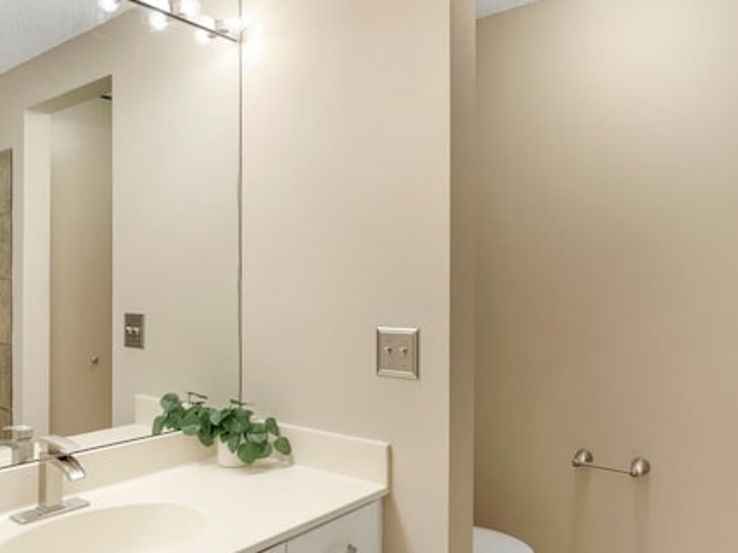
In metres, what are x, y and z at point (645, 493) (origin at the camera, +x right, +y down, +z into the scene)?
(0.92, 0.73, 2.07)

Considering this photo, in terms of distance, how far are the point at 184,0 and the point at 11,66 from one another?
0.55 meters

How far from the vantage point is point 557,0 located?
227cm

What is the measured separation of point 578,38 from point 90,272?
1.81 m

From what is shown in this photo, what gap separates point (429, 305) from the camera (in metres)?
1.43

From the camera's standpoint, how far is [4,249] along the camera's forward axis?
1.39 meters

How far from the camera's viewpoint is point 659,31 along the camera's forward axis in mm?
2076

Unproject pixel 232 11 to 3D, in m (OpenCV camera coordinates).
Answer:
(-0.41, -0.80, 1.86)

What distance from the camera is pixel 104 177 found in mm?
1672

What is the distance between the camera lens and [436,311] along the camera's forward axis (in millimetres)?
1418

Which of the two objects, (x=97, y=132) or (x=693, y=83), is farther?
(x=693, y=83)

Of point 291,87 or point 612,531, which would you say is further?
point 612,531

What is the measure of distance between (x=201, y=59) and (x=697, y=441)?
194 centimetres

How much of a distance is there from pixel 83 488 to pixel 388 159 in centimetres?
108

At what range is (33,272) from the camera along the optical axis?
146cm

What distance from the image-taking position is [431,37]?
1.44m

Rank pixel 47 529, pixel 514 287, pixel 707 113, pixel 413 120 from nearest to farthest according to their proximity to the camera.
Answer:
pixel 47 529 < pixel 413 120 < pixel 707 113 < pixel 514 287

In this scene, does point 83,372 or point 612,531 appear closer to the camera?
point 83,372

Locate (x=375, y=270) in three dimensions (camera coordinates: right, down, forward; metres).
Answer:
(0.02, -0.01, 1.52)

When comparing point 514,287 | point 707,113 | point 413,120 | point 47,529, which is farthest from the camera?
point 514,287

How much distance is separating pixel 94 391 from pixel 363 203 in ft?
2.83

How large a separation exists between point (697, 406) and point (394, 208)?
1245 millimetres

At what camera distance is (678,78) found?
2.04 metres
